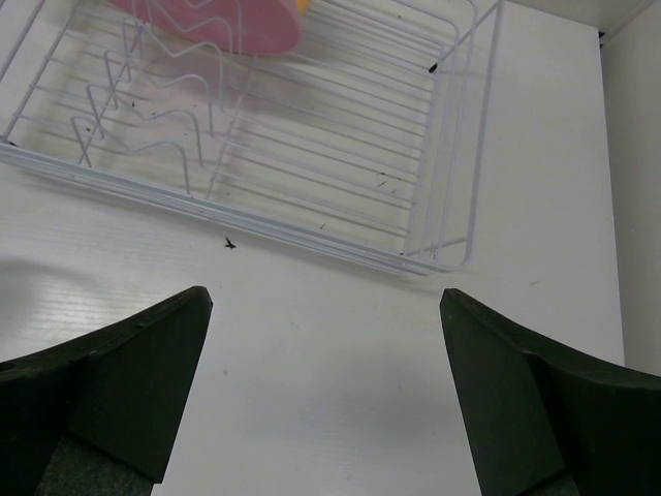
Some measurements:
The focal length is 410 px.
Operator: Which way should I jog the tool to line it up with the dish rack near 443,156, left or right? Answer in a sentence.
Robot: To reach the dish rack near 443,156, the hand has to go right.
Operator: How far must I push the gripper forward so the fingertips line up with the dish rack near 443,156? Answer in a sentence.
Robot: Only counting the approach direction, the dish rack near 443,156 is forward of the fingertip plane by 28.6 cm.
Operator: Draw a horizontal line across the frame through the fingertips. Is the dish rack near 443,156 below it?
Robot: No.
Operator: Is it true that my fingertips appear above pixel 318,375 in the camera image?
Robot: Yes.
